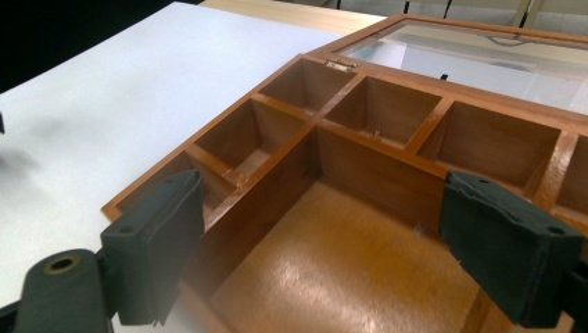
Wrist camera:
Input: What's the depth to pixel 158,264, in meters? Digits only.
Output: 0.068
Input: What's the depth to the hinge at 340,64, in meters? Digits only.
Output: 0.242
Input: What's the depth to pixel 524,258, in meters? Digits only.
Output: 0.063
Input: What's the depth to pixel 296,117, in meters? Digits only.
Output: 0.205
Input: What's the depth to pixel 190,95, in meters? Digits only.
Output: 0.339
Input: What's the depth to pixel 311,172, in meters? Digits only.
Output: 0.216
